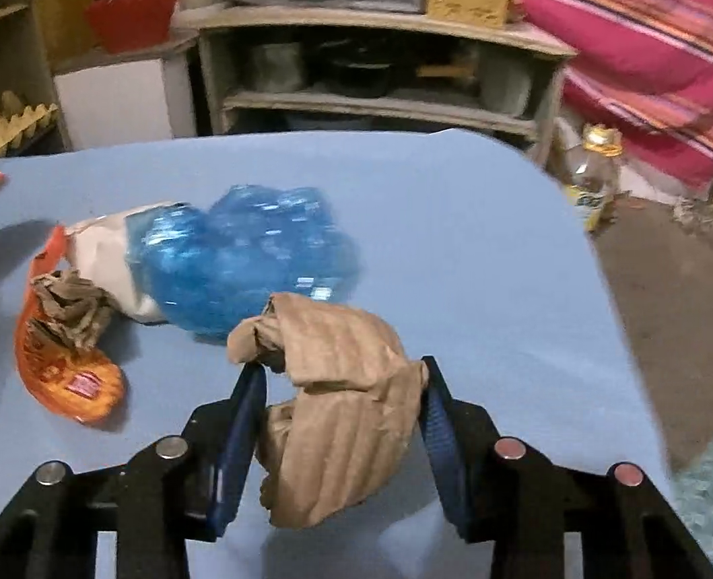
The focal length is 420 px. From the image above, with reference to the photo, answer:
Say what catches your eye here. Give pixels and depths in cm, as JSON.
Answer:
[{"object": "orange wrapper", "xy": [66, 371], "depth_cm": 17.1}, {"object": "crumpled brown paper", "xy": [336, 398], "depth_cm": 9.9}, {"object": "blue counter", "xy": [470, 244], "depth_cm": 26.7}]

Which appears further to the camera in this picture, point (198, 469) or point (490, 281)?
point (490, 281)

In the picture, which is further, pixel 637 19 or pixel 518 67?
pixel 637 19

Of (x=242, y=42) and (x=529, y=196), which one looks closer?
(x=529, y=196)

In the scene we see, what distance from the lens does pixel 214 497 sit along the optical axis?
67mm

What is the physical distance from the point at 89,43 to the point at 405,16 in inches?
30.72

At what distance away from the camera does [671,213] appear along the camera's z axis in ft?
4.14

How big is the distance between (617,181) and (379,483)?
1.40 meters

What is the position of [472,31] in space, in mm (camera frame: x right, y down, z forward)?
(220, -470, 637)

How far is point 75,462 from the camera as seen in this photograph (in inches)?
5.91

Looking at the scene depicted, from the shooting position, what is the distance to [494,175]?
33.1 centimetres

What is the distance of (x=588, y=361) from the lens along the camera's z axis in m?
0.20

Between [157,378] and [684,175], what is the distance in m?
1.68

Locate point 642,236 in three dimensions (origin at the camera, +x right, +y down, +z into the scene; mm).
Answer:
(961, -162, 1145)

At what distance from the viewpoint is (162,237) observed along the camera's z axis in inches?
7.01

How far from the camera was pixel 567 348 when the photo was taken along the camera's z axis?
20.9 cm

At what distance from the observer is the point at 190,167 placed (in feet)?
1.07

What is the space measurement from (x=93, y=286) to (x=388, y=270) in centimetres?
16.8
